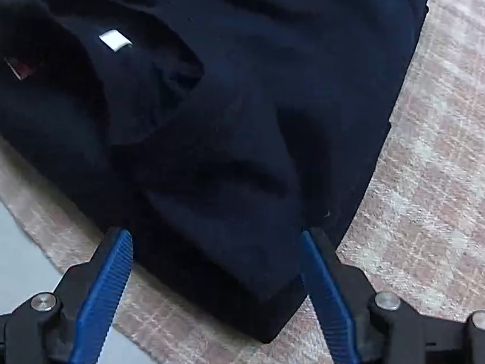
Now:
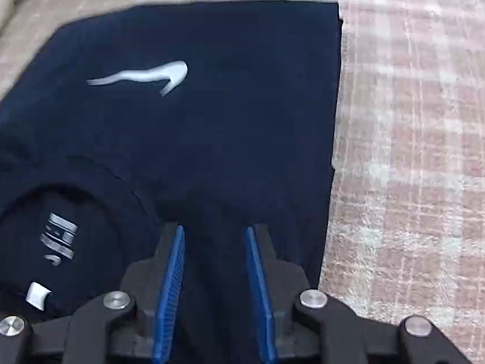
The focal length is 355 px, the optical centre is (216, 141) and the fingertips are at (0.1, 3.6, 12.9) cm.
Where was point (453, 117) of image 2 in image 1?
out of view
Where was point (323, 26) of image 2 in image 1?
[414, 5]
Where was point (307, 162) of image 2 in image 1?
[372, 115]
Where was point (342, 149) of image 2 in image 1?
[397, 117]
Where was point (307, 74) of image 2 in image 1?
[390, 38]
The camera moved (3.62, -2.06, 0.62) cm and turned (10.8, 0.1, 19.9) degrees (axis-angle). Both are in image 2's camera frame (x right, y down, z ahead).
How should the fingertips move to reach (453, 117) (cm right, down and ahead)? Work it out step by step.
Same point in image 1: out of view, so can't triangulate
Depth by eye ≈ 19.7 cm
Right of the camera ≈ 15.7 cm
Down from the camera ≈ -1.6 cm
Offset = (right, down, depth) − fingertips = (15.7, -1.6, 19.7) − (0.1, 3.6, 12.9) = (15.6, -5.2, 6.8) cm
Is that point where the fingertips would close? no
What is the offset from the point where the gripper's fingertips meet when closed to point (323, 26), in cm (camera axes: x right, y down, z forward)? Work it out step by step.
Same point in image 1: (414, 5)
Lens distortion: too large to triangulate
Depth by eye ≈ 24.2 cm
Right of the camera ≈ 7.8 cm
Down from the camera ≈ -8.4 cm
Offset = (right, down, depth) − fingertips = (7.8, -8.4, 24.2) − (0.1, 3.6, 12.9) = (7.7, -12.0, 11.3) cm
Is that point where the fingertips would close? no
